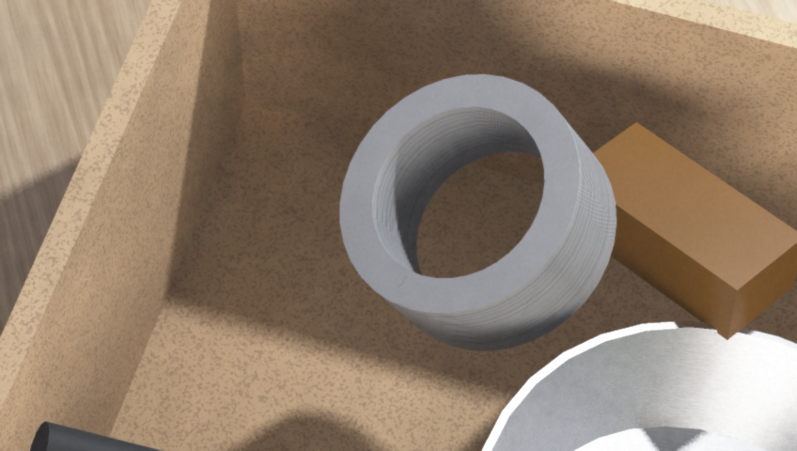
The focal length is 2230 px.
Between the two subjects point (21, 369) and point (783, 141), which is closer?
point (21, 369)

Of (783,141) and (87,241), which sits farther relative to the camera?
(783,141)

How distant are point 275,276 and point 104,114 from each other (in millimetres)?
179

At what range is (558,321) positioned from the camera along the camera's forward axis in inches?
36.27

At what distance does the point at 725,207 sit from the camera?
0.936 meters

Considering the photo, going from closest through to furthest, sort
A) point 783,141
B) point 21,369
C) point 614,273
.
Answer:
point 21,369 < point 783,141 < point 614,273

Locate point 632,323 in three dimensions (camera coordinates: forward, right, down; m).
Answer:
(1.070, 0.112, 0.047)

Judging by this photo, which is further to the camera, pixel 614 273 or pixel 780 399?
pixel 614 273

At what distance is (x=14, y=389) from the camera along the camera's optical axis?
2.865 ft

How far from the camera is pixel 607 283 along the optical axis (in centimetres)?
108.1

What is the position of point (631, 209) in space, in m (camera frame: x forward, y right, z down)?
(0.934, 0.098, -0.007)

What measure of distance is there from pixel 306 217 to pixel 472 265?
0.280 feet

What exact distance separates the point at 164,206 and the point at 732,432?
0.914 feet

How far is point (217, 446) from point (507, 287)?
21.4 cm

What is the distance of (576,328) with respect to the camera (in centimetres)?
106.9

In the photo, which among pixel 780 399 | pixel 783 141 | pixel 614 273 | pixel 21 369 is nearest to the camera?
pixel 21 369

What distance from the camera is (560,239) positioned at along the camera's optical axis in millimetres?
884

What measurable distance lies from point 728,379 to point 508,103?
0.493 feet

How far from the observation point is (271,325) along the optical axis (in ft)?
3.506

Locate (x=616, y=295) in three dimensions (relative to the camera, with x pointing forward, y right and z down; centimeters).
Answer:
(107.7, 10.5, 3.4)

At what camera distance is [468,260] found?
1.086m

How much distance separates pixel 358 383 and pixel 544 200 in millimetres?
198

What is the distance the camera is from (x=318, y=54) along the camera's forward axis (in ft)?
3.507
